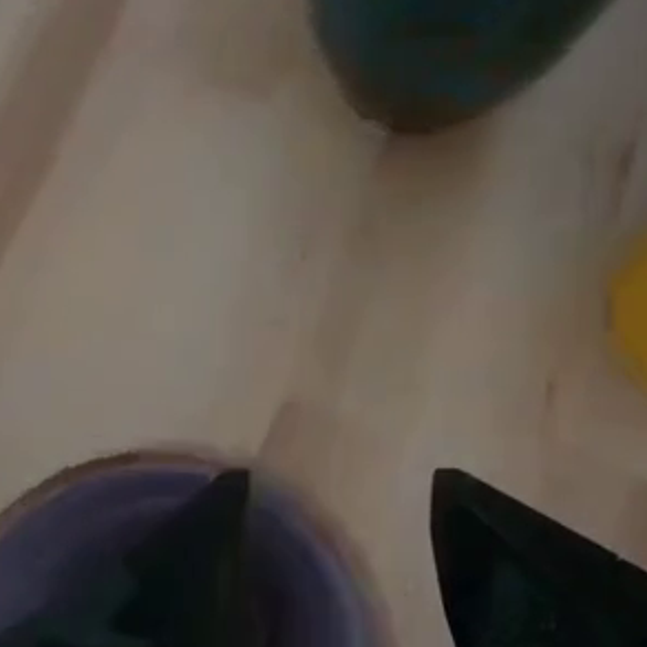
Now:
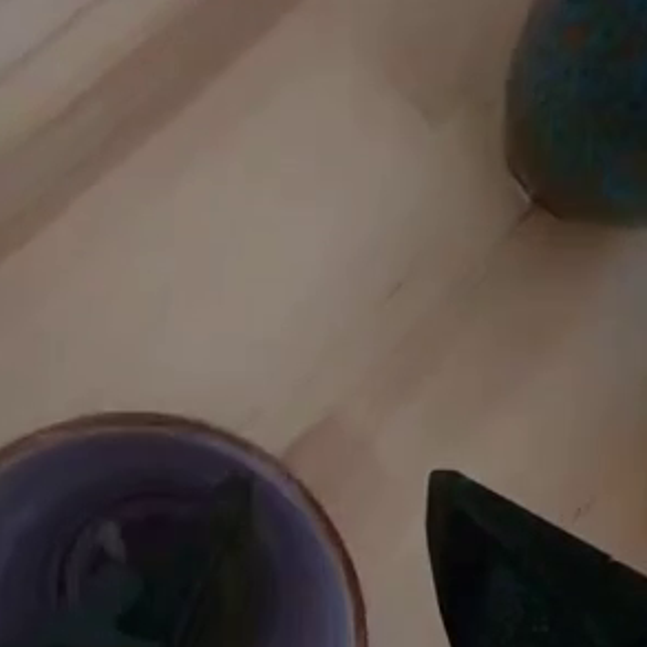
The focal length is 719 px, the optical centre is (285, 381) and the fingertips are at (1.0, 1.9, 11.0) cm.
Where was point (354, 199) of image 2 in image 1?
[228, 196]
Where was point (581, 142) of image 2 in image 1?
[404, 53]
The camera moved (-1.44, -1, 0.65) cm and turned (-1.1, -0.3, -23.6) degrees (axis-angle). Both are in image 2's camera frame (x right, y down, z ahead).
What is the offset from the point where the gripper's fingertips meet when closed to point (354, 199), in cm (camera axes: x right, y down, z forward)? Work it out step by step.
In image 1: (228, 196)
Lens distortion: small
With the camera's turn undone = (228, 196) rotated by (1.1, 0.3, 23.6) degrees = (313, 175)
Disparity in x = 313 − 354 = -41 px
Pixels from centre = 313 − 285 = 28 px
Depth = (focal length × move right − pixels from centre × move ahead) / disparity = (719 × (-1.44) − 28 × 0.65) / (-41) = (-1035.36 − 18.2) / (-41) = -1053.56 / (-41) = 25.7 cm
Right of the camera = (x − centre x) × depth / focal length = (354 − 285) × 25.7 / 719 = 2.5 cm
Down from the camera = (y − centre y) × depth / focal length = (199 − 381) × 25.7 / 719 = -6.5 cm
Offset = (right, down, depth) − fingertips = (2.5, -6.5, 25.7) − (1.0, 1.9, 11.0) = (1.5, -8.4, 14.7) cm
Between the fingers? no
